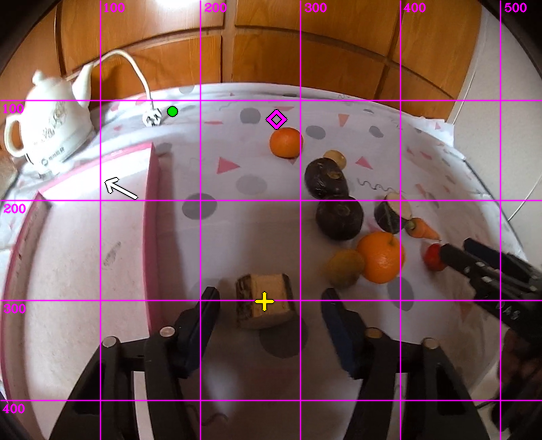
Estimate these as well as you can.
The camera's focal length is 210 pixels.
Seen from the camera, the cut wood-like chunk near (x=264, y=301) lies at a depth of 10 cm.
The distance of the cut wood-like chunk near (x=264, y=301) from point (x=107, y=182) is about 22 cm.
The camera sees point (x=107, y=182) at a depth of 18 cm.
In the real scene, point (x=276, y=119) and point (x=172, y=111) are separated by 20 cm, point to point.
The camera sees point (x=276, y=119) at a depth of 28 cm.
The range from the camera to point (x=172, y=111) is 30 cm.
